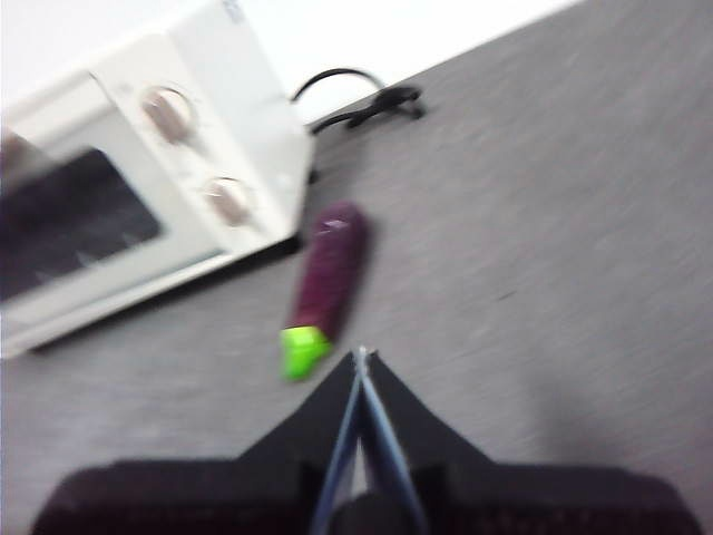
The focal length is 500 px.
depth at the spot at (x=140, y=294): 18.4 in
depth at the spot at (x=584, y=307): 10.8 in
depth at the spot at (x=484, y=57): 26.4 in
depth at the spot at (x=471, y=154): 18.5 in
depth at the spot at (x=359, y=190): 20.2 in
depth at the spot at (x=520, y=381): 10.1 in
